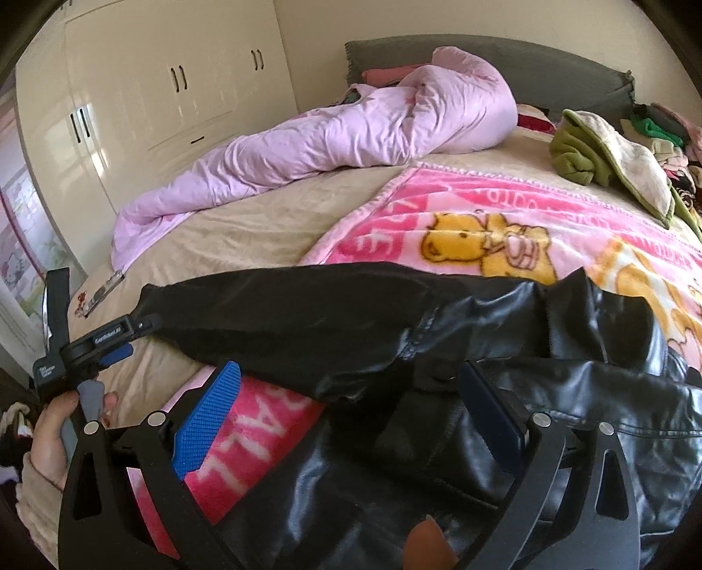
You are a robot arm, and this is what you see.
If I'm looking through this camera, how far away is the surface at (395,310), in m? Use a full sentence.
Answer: In this image, the depth of the surface at (395,310) is roughly 0.245 metres.
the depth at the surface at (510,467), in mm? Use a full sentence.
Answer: From the viewpoint of this photo, the surface at (510,467) is 57 millimetres away.
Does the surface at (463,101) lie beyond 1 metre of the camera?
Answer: no
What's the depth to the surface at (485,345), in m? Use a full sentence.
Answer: In this image, the depth of the surface at (485,345) is roughly 0.217 metres.
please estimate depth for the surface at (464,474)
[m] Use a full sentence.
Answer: The surface at (464,474) appears at a camera distance of 0.129 metres.
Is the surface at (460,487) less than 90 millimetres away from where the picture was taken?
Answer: no
